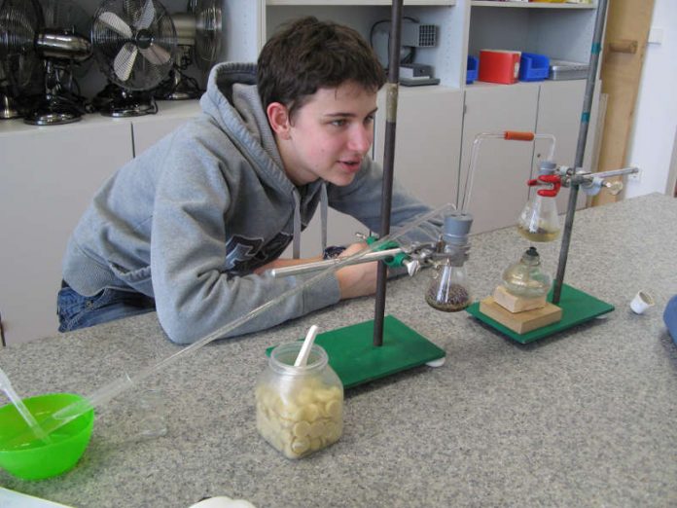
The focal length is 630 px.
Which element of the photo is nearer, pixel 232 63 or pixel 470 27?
pixel 232 63

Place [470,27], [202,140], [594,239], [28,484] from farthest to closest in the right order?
[470,27] → [594,239] → [202,140] → [28,484]

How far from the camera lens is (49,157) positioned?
1870mm

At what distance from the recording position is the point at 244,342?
0.96 metres

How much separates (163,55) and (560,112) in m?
2.06

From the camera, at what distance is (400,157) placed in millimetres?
2691

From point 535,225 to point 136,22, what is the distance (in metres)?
1.48

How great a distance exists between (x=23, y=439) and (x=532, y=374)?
2.15 ft

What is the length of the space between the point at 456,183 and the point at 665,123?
128cm

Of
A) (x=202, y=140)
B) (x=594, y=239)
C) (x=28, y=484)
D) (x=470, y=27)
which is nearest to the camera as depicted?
(x=28, y=484)

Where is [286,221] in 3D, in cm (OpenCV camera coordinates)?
(-11, -7, 129)

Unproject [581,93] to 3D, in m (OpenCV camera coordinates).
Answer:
(1.25, -0.83, 3.24)

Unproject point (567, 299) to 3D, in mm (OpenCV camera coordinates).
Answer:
(396, 78, 1084)

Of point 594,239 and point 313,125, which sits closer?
point 313,125

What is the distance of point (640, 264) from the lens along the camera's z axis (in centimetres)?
128

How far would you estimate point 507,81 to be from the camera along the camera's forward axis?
9.70 feet

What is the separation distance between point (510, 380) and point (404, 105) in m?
1.89

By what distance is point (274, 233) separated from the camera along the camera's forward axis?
4.21ft

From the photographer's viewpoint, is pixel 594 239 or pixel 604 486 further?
pixel 594 239

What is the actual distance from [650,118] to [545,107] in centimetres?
71

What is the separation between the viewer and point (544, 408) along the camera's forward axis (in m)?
0.81

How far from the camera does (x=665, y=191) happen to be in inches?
133

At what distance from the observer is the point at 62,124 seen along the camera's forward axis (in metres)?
1.91
